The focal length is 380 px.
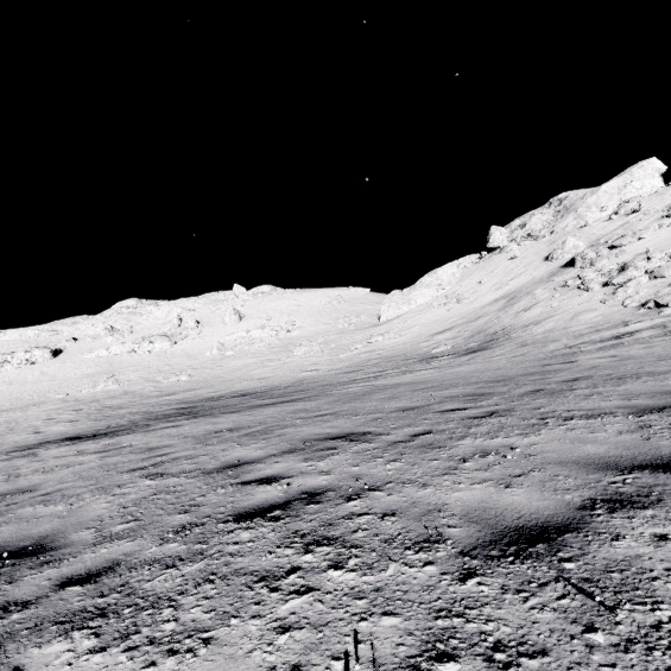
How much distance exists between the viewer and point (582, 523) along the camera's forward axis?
2.44 metres

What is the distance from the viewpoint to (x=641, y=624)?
5.23 ft

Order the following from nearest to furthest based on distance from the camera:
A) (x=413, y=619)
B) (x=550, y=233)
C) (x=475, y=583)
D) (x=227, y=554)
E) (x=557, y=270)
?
(x=413, y=619)
(x=475, y=583)
(x=227, y=554)
(x=557, y=270)
(x=550, y=233)

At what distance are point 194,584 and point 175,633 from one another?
437mm

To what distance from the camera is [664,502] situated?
2548 mm

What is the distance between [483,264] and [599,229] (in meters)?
13.8

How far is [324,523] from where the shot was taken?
2.98 meters

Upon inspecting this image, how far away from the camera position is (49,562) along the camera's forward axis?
3.12 metres

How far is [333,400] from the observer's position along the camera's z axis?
1256cm

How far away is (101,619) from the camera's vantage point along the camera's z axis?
7.07 ft

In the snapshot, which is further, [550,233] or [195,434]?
[550,233]

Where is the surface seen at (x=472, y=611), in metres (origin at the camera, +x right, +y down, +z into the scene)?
(0.65, 1.31, 1.80)

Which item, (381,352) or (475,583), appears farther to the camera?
(381,352)

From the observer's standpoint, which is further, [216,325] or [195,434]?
[216,325]

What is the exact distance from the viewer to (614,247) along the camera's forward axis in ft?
99.2

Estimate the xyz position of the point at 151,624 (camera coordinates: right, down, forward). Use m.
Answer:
(-1.01, 1.58, 2.04)

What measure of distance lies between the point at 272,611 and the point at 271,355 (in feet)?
136

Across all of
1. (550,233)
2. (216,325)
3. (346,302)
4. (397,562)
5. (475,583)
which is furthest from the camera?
(346,302)

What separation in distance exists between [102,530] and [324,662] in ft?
10.2

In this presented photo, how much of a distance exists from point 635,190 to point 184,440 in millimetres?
47428

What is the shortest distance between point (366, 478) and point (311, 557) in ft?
4.98

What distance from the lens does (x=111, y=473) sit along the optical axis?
21.6ft

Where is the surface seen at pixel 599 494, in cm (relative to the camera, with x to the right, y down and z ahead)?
(192, 117, 280)
